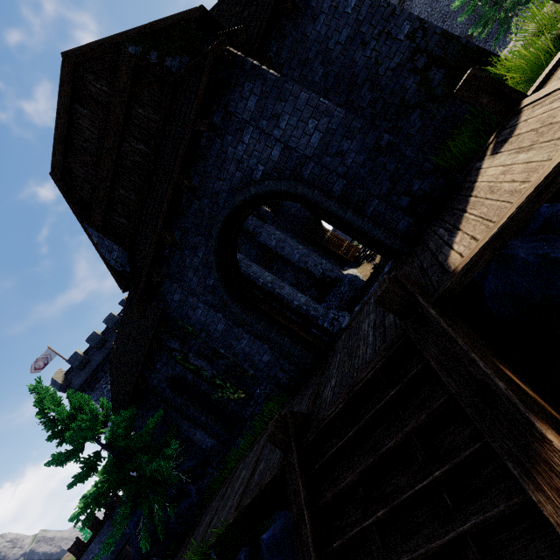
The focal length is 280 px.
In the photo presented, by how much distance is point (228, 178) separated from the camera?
6.27m

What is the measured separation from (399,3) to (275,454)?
43807 mm

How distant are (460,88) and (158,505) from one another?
50.8 ft

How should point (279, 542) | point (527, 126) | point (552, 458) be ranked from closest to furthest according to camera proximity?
point (552, 458)
point (527, 126)
point (279, 542)

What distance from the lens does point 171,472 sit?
11.4 metres

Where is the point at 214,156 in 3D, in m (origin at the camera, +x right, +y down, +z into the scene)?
(-1.44, -2.74, 6.20)

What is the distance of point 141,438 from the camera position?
12.0 metres

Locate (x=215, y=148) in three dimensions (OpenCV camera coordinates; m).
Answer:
(-1.41, -2.89, 6.14)

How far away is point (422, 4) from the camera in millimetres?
30266

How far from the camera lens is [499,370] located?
2387mm

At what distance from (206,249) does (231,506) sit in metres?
6.23

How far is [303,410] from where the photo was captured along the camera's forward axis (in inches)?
227

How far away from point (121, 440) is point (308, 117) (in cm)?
1416

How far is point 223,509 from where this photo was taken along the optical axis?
738 centimetres

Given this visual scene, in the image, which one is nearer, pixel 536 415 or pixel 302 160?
pixel 536 415

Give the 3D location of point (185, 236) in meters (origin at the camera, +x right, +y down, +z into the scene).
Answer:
(-2.39, -1.10, 7.11)

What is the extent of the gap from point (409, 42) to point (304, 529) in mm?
10003

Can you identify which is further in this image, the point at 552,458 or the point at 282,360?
the point at 282,360

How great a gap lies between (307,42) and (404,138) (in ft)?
12.0

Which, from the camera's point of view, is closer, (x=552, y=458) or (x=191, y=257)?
(x=552, y=458)

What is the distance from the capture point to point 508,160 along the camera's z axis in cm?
359

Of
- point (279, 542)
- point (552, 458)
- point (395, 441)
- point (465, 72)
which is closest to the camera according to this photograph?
point (552, 458)

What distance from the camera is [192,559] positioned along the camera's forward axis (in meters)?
6.39
